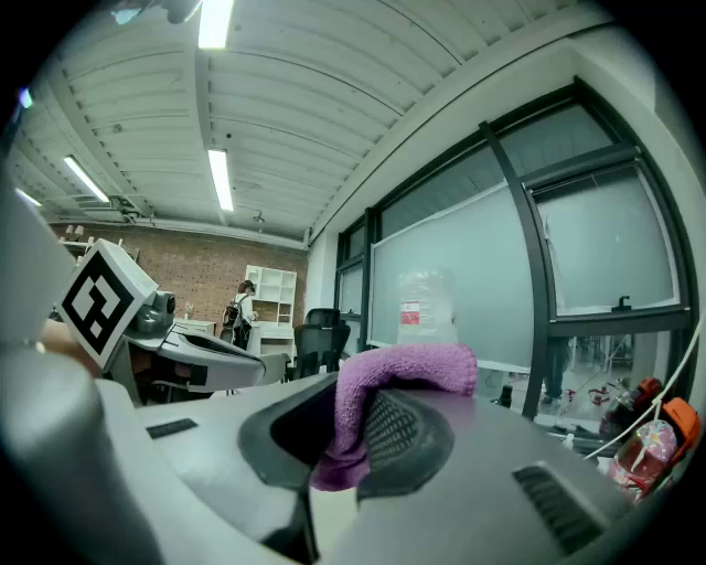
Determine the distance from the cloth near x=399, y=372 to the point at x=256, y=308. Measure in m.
3.57 m
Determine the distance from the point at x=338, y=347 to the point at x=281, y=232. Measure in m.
2.93 m
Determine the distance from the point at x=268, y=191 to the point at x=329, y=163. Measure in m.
1.10 m
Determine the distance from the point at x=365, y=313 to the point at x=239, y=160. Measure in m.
2.54 m
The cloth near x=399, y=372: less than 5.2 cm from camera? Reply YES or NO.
NO
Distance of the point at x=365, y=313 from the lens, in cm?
201 cm
